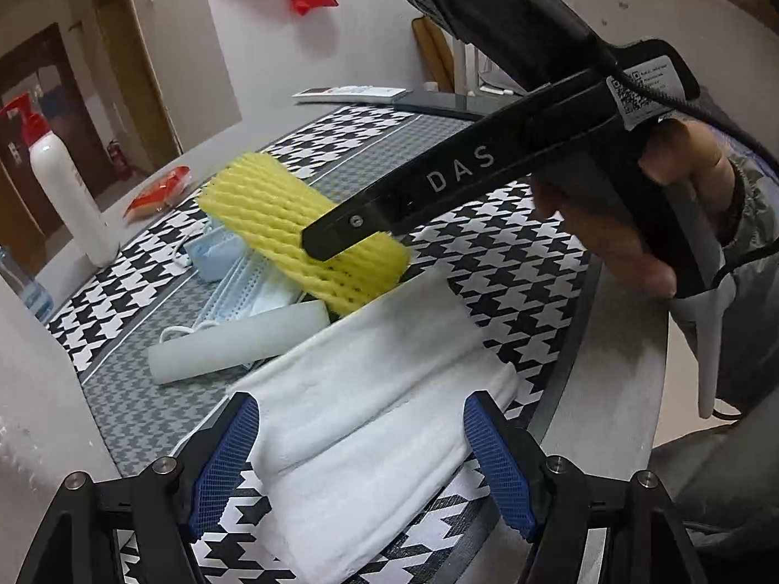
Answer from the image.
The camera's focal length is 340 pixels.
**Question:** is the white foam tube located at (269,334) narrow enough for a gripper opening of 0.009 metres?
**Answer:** no

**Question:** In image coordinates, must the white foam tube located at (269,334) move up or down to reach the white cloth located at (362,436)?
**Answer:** down

